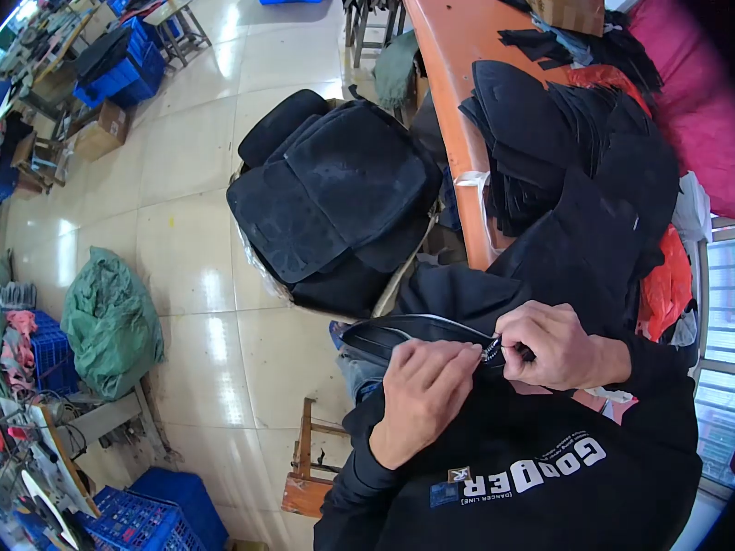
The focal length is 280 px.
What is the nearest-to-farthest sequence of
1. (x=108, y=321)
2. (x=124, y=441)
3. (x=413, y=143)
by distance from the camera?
(x=413, y=143)
(x=108, y=321)
(x=124, y=441)

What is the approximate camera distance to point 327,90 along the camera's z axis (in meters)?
1.295

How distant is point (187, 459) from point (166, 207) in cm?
138.2

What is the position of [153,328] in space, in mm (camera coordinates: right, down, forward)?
(-1044, 253, 1075)

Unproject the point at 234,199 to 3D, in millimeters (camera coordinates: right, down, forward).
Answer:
(-309, -180, 594)

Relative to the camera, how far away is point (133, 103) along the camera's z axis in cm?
104.3

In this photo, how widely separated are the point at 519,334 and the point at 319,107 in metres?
0.744

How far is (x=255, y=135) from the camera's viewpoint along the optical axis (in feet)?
2.129

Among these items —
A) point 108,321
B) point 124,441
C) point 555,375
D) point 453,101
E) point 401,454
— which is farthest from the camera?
point 124,441

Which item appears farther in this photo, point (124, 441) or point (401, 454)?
point (124, 441)

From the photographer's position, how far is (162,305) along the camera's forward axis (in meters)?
1.130

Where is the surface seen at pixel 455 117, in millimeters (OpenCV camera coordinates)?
(205, -362, 554)

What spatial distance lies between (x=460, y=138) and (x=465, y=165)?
0.066m

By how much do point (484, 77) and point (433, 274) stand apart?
18.15 inches

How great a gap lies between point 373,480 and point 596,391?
0.334 meters

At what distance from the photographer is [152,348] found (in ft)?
3.487

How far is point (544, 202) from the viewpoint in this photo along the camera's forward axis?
0.465 m

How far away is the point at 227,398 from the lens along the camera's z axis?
1139mm

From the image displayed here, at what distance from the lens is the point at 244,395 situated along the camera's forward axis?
1158 mm

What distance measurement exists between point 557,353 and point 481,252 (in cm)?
37.9

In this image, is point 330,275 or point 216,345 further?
point 216,345

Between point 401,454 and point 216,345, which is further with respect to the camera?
point 216,345

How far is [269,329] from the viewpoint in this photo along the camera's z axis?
1.173 metres
